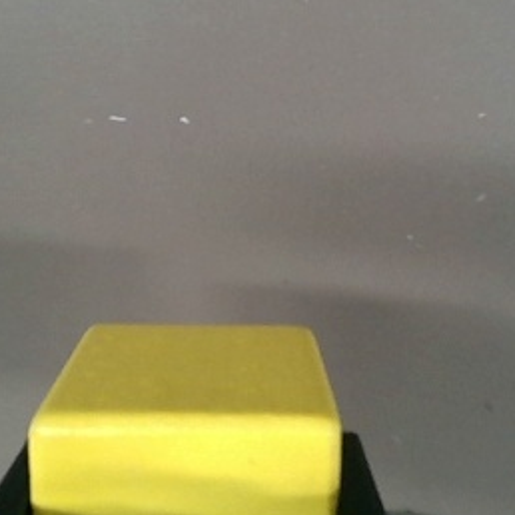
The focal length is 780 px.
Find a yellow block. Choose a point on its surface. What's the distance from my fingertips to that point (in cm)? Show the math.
Where the fingertips would meet: pixel (201, 474), depth ≈ 16.4 cm
Yellow block: pixel (188, 440), depth ≈ 12.4 cm
Ahead = object depth - fingertip depth = 12.4 - 16.4 = -4.0 cm
Right of the fingertips ≈ 0.1 cm
Down from the fingertips ≈ -2.0 cm
Straight-line distance = √(ahead² + right² + down²) = √((-4.0)² + 0.1² + (-2.0)²) = 4.5 cm
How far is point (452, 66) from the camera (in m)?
0.241
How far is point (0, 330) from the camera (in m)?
0.267
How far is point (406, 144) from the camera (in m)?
0.247
